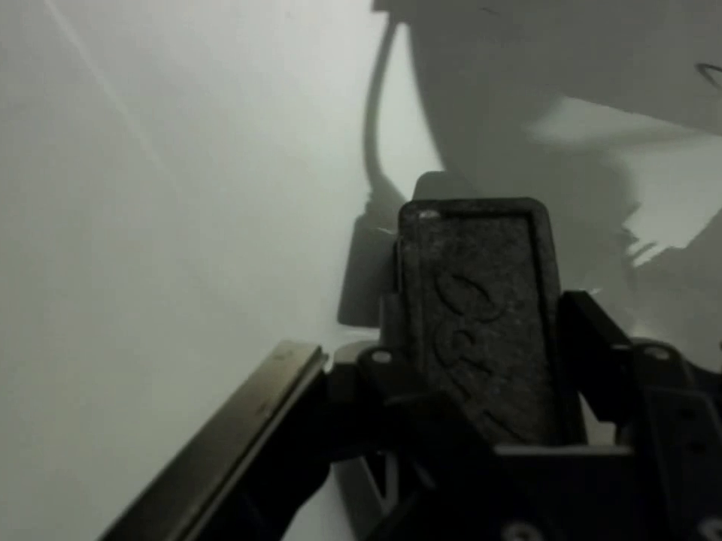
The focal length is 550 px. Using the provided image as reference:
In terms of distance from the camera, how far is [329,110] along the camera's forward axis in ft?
0.931

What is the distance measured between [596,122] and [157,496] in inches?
9.64

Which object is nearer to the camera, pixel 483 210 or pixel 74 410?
pixel 483 210

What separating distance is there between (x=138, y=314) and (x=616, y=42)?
0.861ft

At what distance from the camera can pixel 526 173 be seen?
0.259 meters

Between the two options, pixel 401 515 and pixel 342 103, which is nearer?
pixel 401 515

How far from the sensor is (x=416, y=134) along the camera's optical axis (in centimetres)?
27.2

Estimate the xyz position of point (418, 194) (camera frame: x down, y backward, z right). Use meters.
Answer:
(-0.037, -0.266, 0.028)

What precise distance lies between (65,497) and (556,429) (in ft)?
0.698

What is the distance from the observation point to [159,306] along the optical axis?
26.6 cm

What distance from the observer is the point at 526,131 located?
0.262 m

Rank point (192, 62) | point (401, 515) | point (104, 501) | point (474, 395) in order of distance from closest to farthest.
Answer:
point (401, 515) < point (474, 395) < point (104, 501) < point (192, 62)

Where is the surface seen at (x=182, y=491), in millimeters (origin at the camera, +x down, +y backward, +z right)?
(34, -85, -27)

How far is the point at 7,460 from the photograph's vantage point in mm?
251

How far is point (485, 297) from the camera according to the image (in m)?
0.157

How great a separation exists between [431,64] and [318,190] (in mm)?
87

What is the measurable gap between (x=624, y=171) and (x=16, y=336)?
0.965 feet

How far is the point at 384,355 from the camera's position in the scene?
0.404ft

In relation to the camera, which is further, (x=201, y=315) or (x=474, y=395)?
(x=201, y=315)

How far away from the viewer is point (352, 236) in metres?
0.263

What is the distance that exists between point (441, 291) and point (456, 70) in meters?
0.161

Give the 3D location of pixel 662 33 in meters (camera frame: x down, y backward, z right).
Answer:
(-0.114, -0.257, 0.144)

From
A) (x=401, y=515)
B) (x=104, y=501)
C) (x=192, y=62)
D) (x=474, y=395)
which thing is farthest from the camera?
(x=192, y=62)
